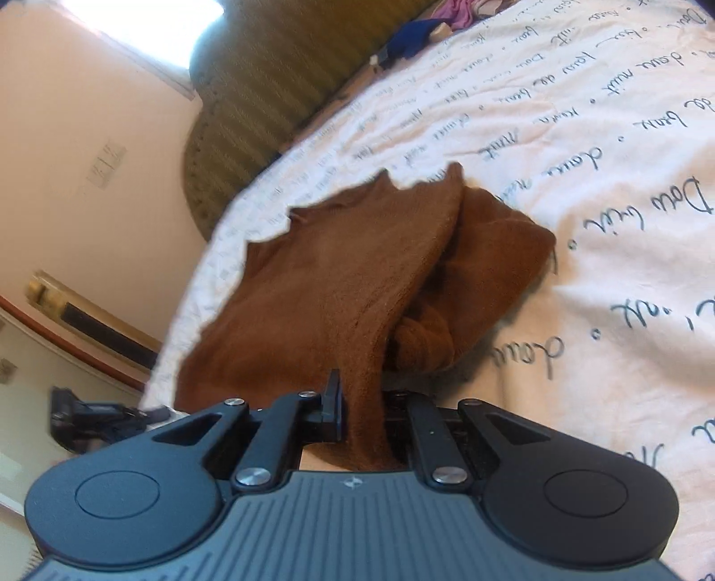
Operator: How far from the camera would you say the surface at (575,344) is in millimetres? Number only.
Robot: 127
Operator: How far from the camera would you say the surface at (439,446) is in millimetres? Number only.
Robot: 65
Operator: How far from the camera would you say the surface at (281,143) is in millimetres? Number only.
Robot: 1062
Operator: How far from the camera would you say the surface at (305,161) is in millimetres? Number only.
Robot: 544
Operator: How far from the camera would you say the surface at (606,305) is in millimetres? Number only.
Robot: 121
